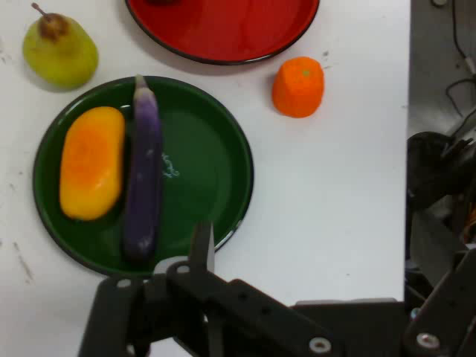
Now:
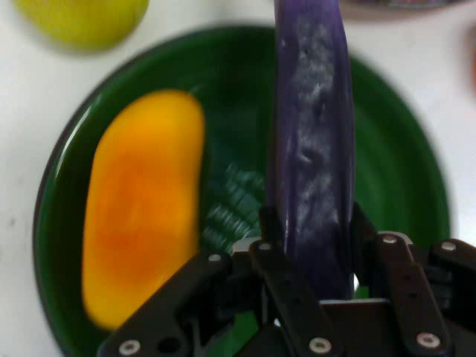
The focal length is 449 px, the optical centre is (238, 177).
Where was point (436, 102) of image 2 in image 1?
[250, 113]
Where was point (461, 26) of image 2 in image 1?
[263, 77]
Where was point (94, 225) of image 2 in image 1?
[66, 163]
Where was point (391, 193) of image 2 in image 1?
[225, 155]
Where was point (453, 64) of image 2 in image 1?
[259, 95]
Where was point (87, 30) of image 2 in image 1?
[65, 76]
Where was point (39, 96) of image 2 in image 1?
[36, 113]
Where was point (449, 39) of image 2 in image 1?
[257, 83]
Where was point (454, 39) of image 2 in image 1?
[260, 83]
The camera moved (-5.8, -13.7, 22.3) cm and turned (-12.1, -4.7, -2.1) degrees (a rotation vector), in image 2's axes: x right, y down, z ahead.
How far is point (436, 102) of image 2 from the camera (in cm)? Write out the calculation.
Same point in image 1: (250, 113)
Lens distortion: small
Corrected for the turn = (250, 113) rotated by (12.1, 4.7, 2.1) degrees = (293, 12)
Disparity in x = 293 - 436 = -143 px
Pixels from centre = 293 - 238 = 55 px
Depth = (focal length · move right - pixels from centre · move ahead) / disparity = (449 · (-5.8) - 55 · 22.3) / (-143) = (-2604.2 - 1226.5) / (-143) = -3830.7 / (-143) = 26.8 cm
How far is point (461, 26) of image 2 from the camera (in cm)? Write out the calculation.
Same point in image 1: (263, 77)
Lens distortion: small
Corrected for the turn = (263, 77) rotated by (12.1, 4.7, 2.1) degrees = (309, -29)
Disparity in x = 309 - 461 = -152 px
Pixels from centre = 309 - 238 = 71 px
Depth = (focal length · move right - pixels from centre · move ahead) / disparity = (449 · (-5.8) - 71 · 22.3) / (-152) = (-2604.2 - 1583.3) / (-152) = -4187.5 / (-152) = 27.5 cm
